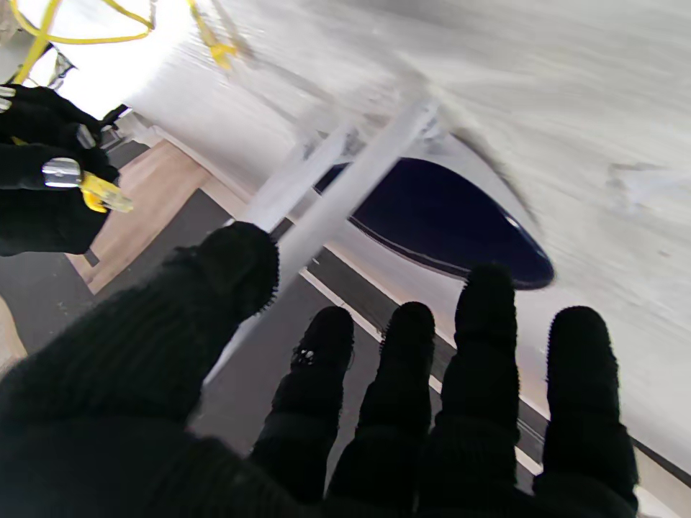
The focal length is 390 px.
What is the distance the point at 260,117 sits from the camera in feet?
1.148

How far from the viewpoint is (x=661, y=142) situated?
129 millimetres

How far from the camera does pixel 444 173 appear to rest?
0.230 meters

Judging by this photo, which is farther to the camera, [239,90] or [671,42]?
[239,90]

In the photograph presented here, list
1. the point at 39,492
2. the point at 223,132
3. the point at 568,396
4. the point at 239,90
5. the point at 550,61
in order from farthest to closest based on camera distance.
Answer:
the point at 223,132 → the point at 239,90 → the point at 550,61 → the point at 568,396 → the point at 39,492

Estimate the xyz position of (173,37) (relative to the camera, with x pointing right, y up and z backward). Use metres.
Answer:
(-0.144, 0.184, -0.328)

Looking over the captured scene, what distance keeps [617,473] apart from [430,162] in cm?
17.6

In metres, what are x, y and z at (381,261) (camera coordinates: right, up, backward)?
(0.044, -0.003, -0.486)

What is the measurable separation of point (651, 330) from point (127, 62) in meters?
0.592

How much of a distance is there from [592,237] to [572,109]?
0.254ft

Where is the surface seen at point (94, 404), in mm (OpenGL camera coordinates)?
(-34, -20, -52)

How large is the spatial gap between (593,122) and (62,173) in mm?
225

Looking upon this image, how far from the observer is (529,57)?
13.5 cm

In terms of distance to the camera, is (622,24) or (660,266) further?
(660,266)

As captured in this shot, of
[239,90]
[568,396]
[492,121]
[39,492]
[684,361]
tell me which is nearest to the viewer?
[39,492]

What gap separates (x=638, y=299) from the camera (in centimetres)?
20.8

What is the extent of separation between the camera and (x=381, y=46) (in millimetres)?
178

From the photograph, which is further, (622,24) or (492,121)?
(492,121)

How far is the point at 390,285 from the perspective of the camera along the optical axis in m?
0.557

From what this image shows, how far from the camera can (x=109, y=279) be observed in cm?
73.3

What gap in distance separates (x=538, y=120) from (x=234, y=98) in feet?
0.905

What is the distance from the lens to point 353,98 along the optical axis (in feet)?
0.750

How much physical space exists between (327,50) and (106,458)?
0.208 metres
